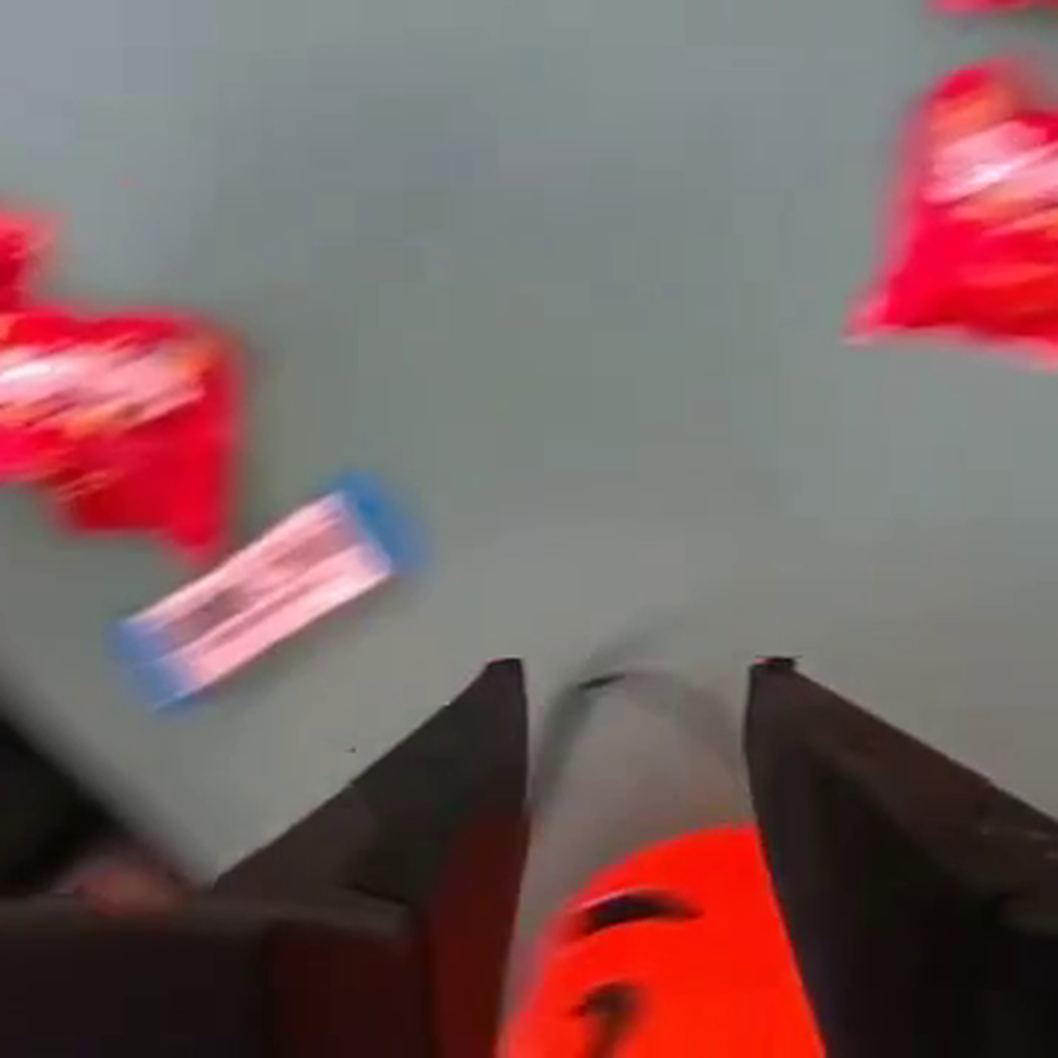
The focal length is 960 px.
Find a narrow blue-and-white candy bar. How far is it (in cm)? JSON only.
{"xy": [339, 548], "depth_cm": 28.9}
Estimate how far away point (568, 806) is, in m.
0.313
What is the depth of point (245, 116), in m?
0.259
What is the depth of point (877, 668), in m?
0.294
